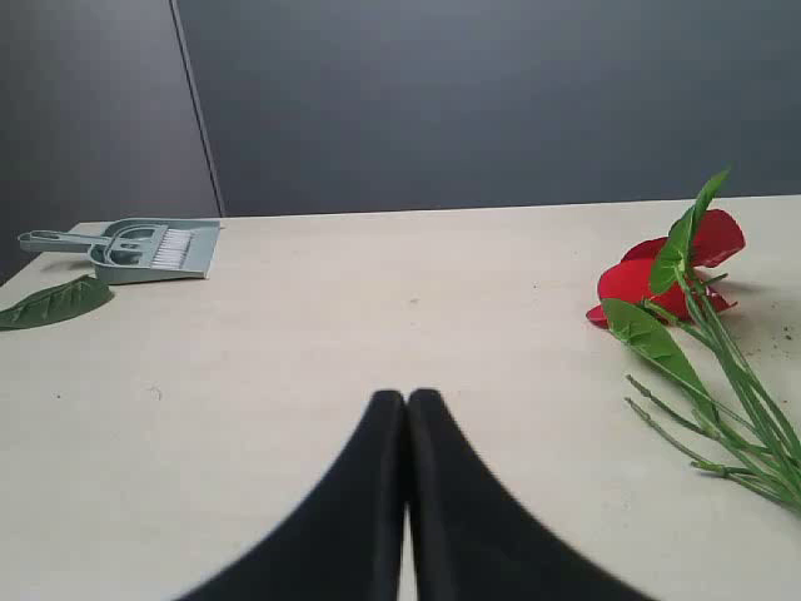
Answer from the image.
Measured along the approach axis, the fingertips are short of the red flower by 13.8 in.
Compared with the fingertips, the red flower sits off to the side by 9.5 in right.
